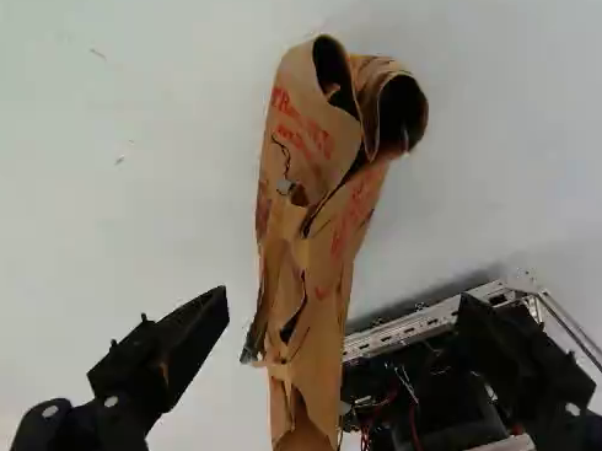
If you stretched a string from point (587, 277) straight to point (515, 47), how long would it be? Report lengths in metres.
About 0.527m, straight-line.

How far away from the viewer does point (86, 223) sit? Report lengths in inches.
Point (86, 223) sits about 21.5in away.

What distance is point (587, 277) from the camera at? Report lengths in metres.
About 0.559m.

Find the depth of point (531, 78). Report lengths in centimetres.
That's 38.7cm.

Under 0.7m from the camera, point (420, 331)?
yes

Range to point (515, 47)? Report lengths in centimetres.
Point (515, 47) sits about 37.0cm away.

